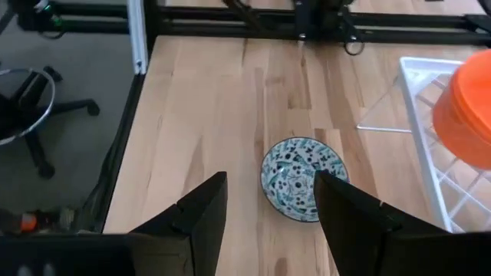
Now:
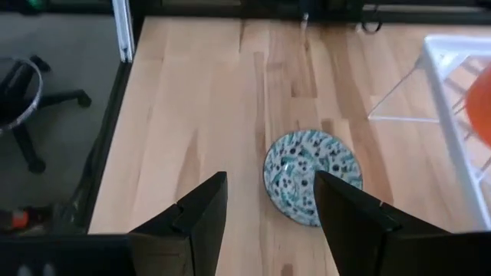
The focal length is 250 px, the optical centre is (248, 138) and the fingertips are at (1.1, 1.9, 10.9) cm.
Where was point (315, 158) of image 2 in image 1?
[308, 163]
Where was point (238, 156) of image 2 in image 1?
[239, 160]
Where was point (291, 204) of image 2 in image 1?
[285, 203]
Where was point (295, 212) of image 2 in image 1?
[289, 210]
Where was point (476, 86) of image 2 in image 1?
[439, 102]
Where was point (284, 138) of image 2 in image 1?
[280, 144]
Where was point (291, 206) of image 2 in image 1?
[285, 205]
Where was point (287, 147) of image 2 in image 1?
[282, 152]
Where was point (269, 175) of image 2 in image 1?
[266, 177]
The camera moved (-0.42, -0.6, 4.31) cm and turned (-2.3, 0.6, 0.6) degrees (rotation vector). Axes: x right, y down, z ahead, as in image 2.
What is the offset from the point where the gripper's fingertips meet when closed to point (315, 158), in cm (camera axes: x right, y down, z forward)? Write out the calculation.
In image 1: (308, 163)
Lens distortion: small
Corrected for the turn = (308, 163) rotated by (2.3, -0.6, -0.6) degrees = (305, 152)
Parallax in x = 305 - 315 = -10 px
Pixels from centre = 305 - 248 = 57 px
Depth = (focal length * move right - pixels from centre * move ahead) / parallax = (250 * (-0.42) - 57 * 4.31) / (-10) = (-105 - 245.67) / (-10) = -350.67 / (-10) = 35.1 cm
Right of the camera = (x - centre x) * depth / focal length = (315 - 248) * 35.1 / 250 = 9.4 cm
Down from the camera = (y - centre y) * depth / focal length = (158 - 138) * 35.1 / 250 = 2.8 cm
Offset = (right, down, depth) - fingertips = (9.4, 2.8, 35.1) - (1.1, 1.9, 10.9) = (8.3, 0.9, 24.2) cm
Between the fingers? no
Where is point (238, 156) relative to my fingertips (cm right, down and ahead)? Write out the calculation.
In image 1: (239, 160)
Lens distortion: small
Corrected for the turn = (239, 160) rotated by (2.3, -0.6, -0.6) degrees = (237, 150)
Parallax in y = 150 - 156 = -6 px, too small to triangulate
Depth by eye: about 36.6 cm
Right of the camera = (x - centre x) * depth / focal length = (238 - 248) * 36.6 / 250 = -1.5 cm
Down from the camera = (y - centre y) * depth / focal length = (156 - 138) * 36.6 / 250 = 2.6 cm
Offset = (right, down, depth) - fingertips = (-1.5, 2.6, 36.6) - (1.1, 1.9, 10.9) = (-2.6, 0.7, 25.7) cm
Between the fingers? no
